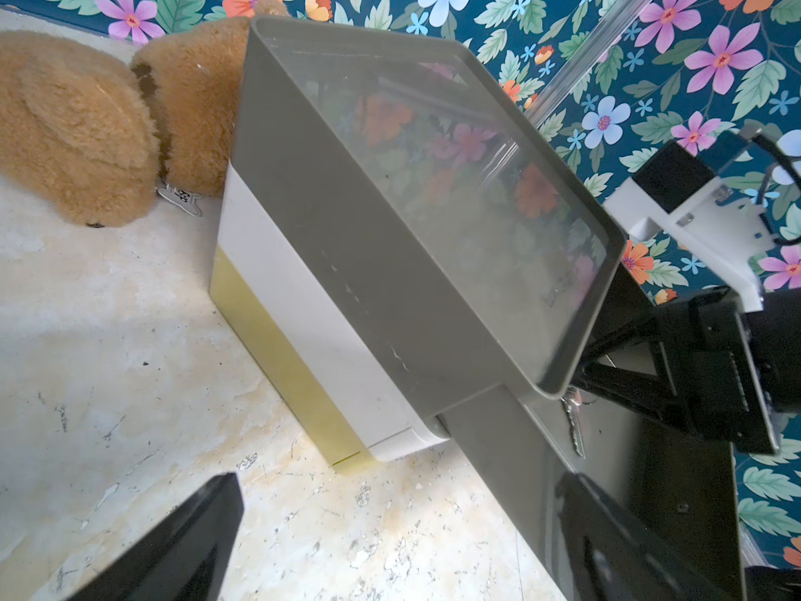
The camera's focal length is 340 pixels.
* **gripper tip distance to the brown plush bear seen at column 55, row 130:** 11.1 in
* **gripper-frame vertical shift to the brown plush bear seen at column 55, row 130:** up 3.2 in
